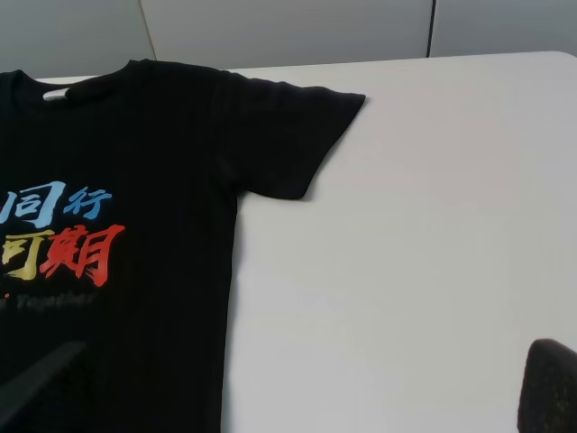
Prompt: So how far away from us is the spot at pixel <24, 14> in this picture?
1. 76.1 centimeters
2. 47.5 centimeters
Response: 1

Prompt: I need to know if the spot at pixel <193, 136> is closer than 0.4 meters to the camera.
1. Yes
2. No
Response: 2

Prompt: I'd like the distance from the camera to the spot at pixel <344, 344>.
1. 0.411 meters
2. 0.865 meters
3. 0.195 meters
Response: 1

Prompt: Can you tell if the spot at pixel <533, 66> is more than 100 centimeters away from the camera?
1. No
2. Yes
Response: 1

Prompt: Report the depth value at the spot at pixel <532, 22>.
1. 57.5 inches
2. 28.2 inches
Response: 2

